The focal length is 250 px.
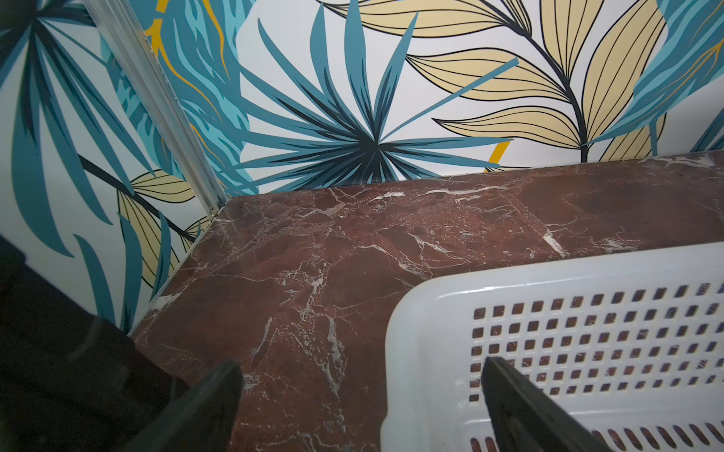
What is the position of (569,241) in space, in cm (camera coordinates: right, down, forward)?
(23.6, 1.8, 28.7)

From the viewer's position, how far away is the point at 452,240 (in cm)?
31.1

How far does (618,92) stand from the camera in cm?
37.4

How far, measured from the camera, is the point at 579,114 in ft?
1.291

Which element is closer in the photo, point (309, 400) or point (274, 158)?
point (309, 400)

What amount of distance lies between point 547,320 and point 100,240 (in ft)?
1.466

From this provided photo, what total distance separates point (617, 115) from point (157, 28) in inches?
26.76

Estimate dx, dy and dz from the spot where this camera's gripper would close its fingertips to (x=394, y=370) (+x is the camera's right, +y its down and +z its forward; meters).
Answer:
(0.014, 0.009, 0.016)

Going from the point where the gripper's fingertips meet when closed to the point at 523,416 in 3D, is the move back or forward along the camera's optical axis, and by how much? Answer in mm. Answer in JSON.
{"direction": "back", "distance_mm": 23}

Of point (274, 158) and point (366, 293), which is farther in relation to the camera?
point (274, 158)

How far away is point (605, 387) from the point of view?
0.158 m

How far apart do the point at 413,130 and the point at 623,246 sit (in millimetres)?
293

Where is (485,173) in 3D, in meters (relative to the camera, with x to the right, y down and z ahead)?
(0.201, -0.079, 0.413)

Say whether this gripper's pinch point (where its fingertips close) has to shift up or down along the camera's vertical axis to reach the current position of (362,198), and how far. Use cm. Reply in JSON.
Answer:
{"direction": "up", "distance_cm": 8.9}

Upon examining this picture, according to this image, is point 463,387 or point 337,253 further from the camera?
point 337,253

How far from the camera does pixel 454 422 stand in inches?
6.62

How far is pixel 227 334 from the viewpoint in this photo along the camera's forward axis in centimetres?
25.4

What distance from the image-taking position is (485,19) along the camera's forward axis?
12.97 inches

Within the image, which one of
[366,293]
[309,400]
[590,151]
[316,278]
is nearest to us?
[309,400]

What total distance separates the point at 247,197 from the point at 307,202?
0.119 m

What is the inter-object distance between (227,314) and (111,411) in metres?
0.151

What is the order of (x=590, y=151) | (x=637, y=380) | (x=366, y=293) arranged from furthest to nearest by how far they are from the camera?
1. (x=590, y=151)
2. (x=366, y=293)
3. (x=637, y=380)

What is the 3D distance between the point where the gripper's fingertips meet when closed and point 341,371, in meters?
0.136

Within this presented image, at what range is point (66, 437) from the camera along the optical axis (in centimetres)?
10.6

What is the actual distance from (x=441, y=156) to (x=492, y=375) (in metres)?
0.393

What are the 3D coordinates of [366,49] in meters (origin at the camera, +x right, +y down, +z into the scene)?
(0.007, -0.228, 0.350)

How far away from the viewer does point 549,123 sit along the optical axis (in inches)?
15.80
